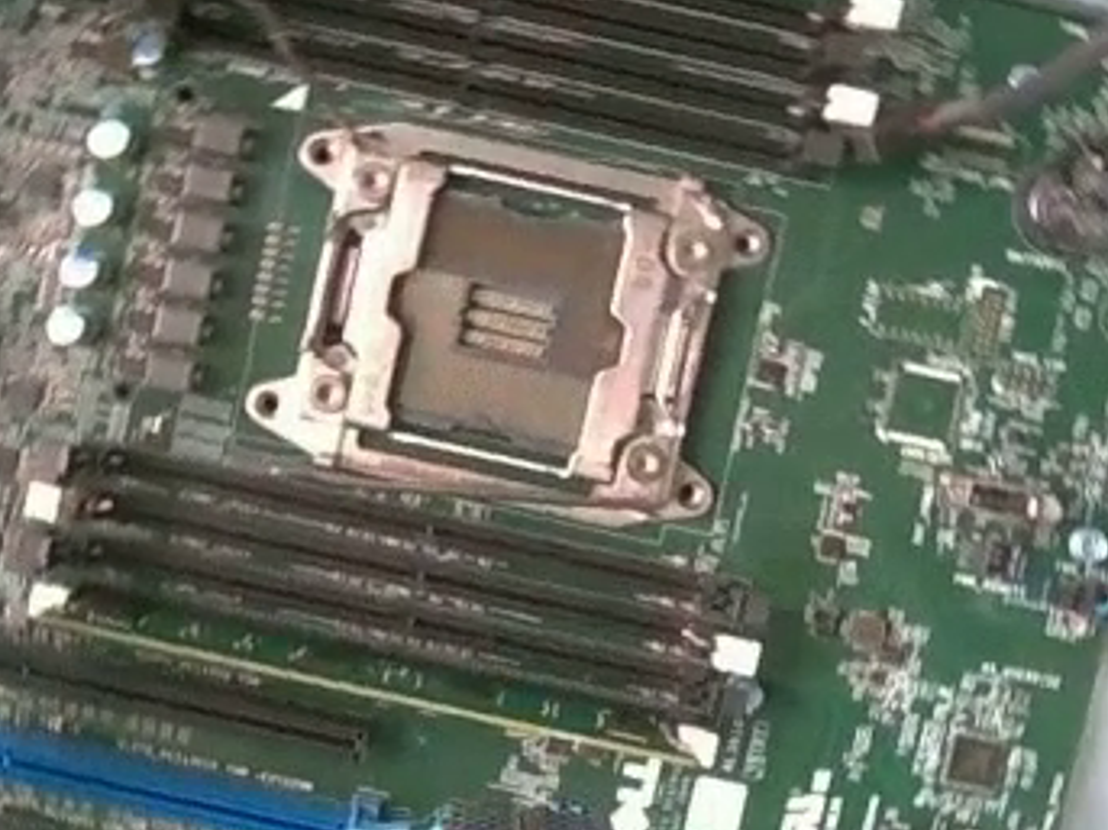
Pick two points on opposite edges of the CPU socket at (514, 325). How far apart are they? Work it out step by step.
True size: about 8.4 cm
Endpoints: (313, 286), (700, 361)
Size in pixels = sqrt((700 - 313)^2 + (361 - 286)^2) = 394 px
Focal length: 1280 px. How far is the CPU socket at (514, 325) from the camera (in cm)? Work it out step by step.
Depth = focal length * true size / size in pixels = 1280 * 8.4 / 394 = 27.3 cm
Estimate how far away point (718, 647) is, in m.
0.263
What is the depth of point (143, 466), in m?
0.276
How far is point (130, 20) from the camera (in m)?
0.278
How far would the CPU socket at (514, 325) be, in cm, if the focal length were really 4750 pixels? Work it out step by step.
Depth = focal length * true size / size in pixels = 4750 * 8.4 / 394 = 101.3 cm
